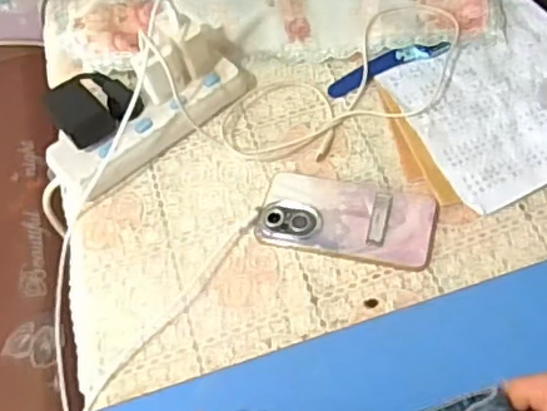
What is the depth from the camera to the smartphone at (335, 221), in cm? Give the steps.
Opposite edges: (263, 204), (434, 235)
Physical span parallel to the image plane ≈ 16.4 cm
Apparent span = √((434 - 263)² + (235 - 204)²) = 174 px
Focal length ≈ 700 px
Depth = focal length × physical span / apparent span = 700 × 16.4 / 174 = 66.0 cm
